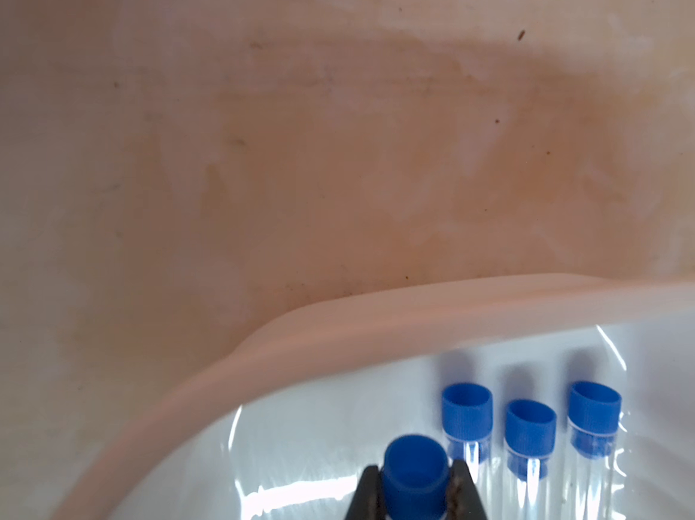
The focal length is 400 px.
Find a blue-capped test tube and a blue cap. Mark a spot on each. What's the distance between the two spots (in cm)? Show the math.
Blue-capped test tube: at (592, 400), depth ≈ 13.1 cm
Blue cap: at (469, 412), depth ≈ 11.9 cm
Difference across the image ≈ 4.3 cm
Depth difference = 13.1 - 11.9 = 1.2 cm
Distance = √(difference across the image² + depth difference²) = √(4.3² + 1.2²) = 4.5 cm
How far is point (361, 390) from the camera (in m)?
0.122
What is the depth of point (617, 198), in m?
0.137
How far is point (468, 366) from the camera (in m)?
0.127
